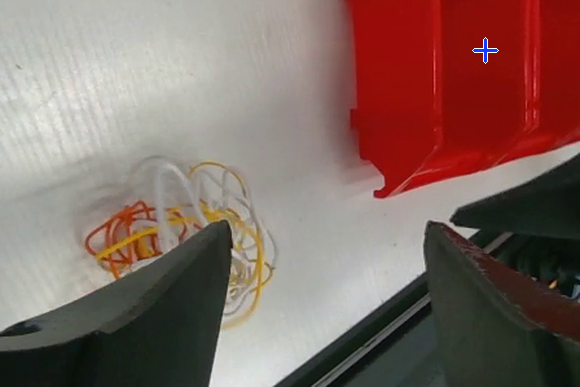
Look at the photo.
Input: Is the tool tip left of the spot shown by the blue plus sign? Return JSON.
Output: {"result": true}
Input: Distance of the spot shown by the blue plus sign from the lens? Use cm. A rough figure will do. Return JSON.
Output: {"result_cm": 40}
